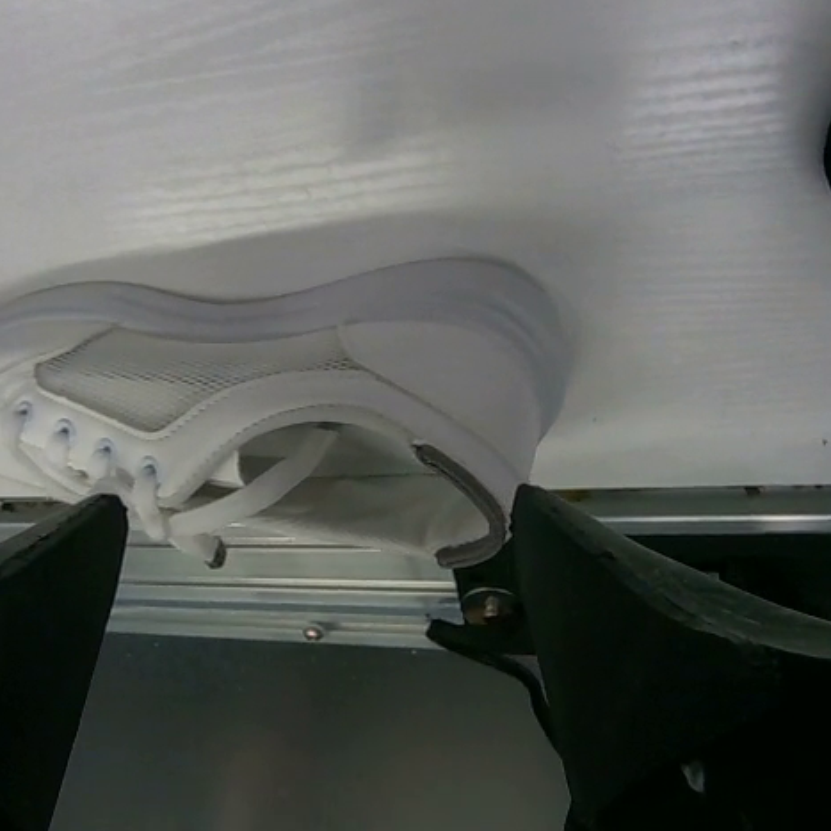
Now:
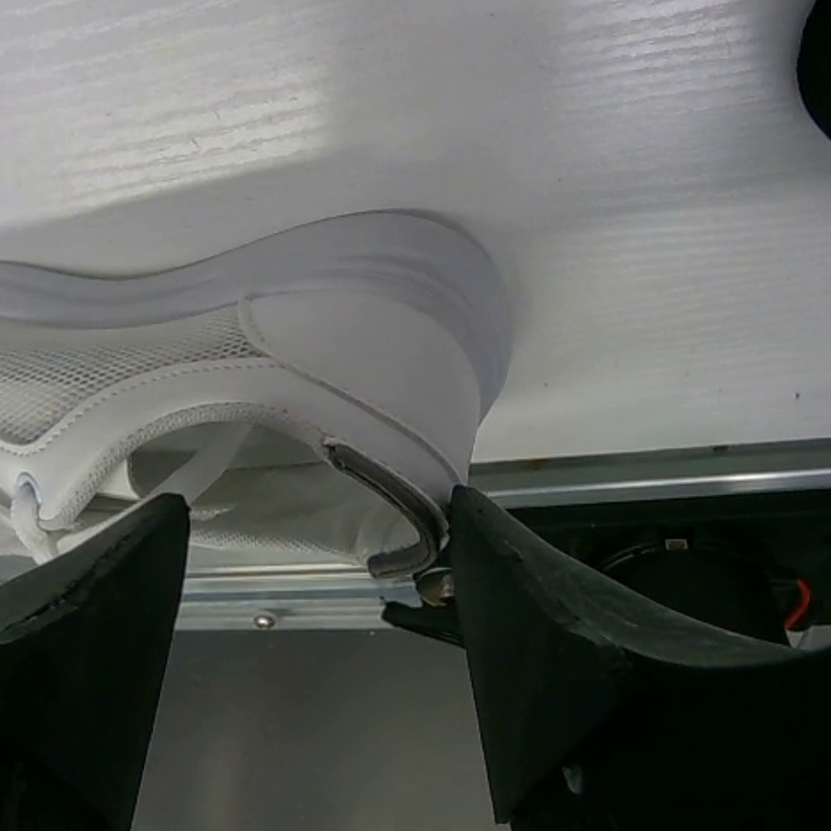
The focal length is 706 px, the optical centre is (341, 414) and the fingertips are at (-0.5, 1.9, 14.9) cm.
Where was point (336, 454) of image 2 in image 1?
[422, 452]
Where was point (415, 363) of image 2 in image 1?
[486, 381]
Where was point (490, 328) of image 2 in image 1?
[550, 361]
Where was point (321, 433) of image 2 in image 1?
[410, 434]
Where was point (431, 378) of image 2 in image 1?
[499, 394]
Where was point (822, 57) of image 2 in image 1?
out of view
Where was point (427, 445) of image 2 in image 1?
[498, 452]
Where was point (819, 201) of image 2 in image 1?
out of view
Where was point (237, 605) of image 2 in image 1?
[288, 616]
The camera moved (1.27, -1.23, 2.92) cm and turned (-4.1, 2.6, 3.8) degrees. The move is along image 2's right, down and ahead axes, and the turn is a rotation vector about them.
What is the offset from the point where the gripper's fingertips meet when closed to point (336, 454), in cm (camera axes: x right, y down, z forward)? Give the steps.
In image 1: (422, 452)
Lens distortion: small
With the camera's turn undone = (422, 452) rotated by (4.1, -2.6, -3.8) degrees = (390, 397)
Shift in y = 397 - 454 = -57 px
Pixels from centre = 397 - 414 = -17 px
Depth = (focal length × move down - pixels from centre × move ahead) / shift = (706 × (-1.23) - (-17) × 2.92) / (-57) = (-868.38 - (-49.64)) / (-57) = -818.74 / (-57) = 14.4 cm
Right of the camera = (x - centre x) × depth / focal length = (336 - 341) × 14.4 / 706 = -0.1 cm
Down from the camera = (y - centre y) × depth / focal length = (454 - 414) × 14.4 / 706 = 0.8 cm
From the fingertips = (right, down, depth) - fingertips = (-0.1, 0.8, 14.4) - (-0.5, 1.9, 14.9) = (0.4, -1.1, -0.5) cm
Is that point where the fingertips would close? maybe
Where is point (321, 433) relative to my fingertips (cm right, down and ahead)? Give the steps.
In image 1: (410, 434)
Lens distortion: small
With the camera's turn undone = (410, 434) rotated by (4.1, -2.6, -3.8) degrees = (377, 380)
Shift in x = 377 - 321 = 56 px
Pixels from centre = 377 - 341 = 36 px
Depth = (focal length × move right - pixels from centre × move ahead) / shift = (706 × 1.27 - 36 × 2.92) / 56 = (896.62 - 105.12) / 56 = 791.5 / 56 = 14.1 cm
Right of the camera = (x - centre x) × depth / focal length = (321 - 341) × 14.1 / 706 = -0.4 cm
Down from the camera = (y - centre y) × depth / focal length = (433 - 414) × 14.1 / 706 = 0.4 cm
From the fingertips = (right, down, depth) - fingertips = (-0.4, 0.4, 14.1) - (-0.5, 1.9, 14.9) = (0.1, -1.5, -0.8) cm
Is that point where the fingertips would close? maybe
